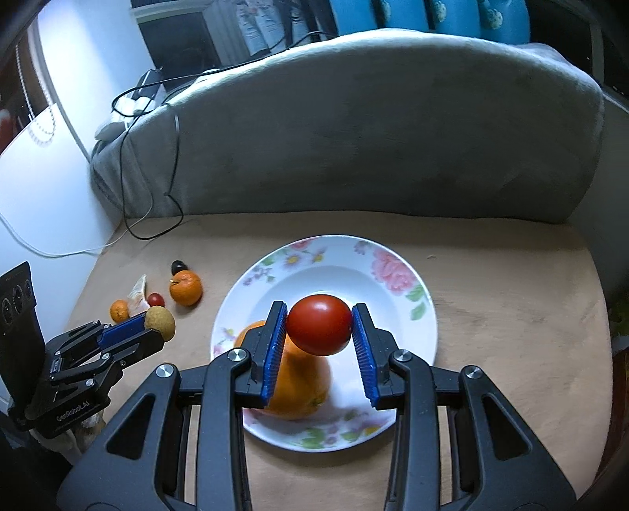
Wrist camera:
Between the spot at pixel (474, 110) and the round red tomato seen at (319, 324), which is nearer the lens?
=> The round red tomato seen at (319, 324)
Checking: how far is the spot at pixel (299, 213) from my camera right now?
=> 307 millimetres
Estimate the camera's range to the large orange seen at (303, 389).
=> 120 millimetres
Let me know the depth of the white flower-patterned plate seen at (397, 271).
=> 184 millimetres
If you measured straight from the white flower-patterned plate seen at (397, 271) to the spot at pixel (240, 219) with a ruler, what would you get?
=> 236 millimetres
